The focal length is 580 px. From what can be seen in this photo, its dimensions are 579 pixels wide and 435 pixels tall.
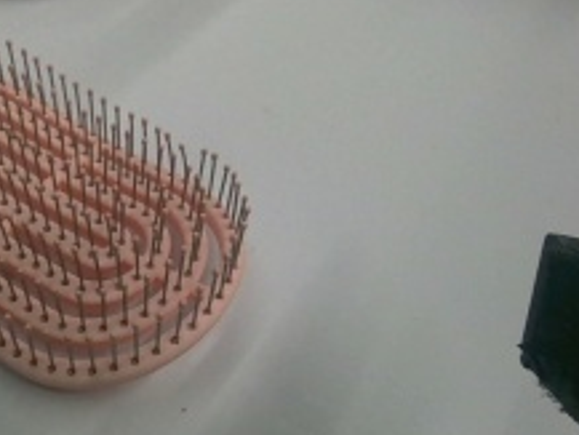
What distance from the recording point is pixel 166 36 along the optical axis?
221 millimetres

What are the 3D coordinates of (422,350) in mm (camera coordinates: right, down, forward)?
(36, 37, 172)

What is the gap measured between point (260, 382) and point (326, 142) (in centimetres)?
9.2

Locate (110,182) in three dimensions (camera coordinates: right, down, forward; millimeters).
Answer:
(-53, -10, 167)

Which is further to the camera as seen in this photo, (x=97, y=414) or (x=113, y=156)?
(x=113, y=156)

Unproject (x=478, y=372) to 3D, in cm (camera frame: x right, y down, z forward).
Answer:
(5.1, 4.3, 17.2)

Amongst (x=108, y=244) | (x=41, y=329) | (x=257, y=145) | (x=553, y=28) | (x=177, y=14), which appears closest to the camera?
(x=41, y=329)

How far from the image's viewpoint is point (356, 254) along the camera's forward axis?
0.18m

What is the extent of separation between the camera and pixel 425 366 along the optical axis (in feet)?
0.55

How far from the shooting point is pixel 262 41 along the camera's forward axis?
0.23 meters

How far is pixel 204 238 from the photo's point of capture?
0.17 metres

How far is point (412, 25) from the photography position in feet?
0.86

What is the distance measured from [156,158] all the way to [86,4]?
83mm

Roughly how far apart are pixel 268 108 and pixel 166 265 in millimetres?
83

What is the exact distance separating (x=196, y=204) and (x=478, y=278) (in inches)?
3.57

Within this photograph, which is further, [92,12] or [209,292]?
[92,12]

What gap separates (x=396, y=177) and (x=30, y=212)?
0.398 feet

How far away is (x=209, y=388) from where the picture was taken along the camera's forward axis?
14.8 centimetres

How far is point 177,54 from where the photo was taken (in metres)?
0.22

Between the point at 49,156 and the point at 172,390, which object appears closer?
the point at 172,390

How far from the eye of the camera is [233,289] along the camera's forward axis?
16.3 centimetres

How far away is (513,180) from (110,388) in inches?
6.19

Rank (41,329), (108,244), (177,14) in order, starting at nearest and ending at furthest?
(41,329) < (108,244) < (177,14)
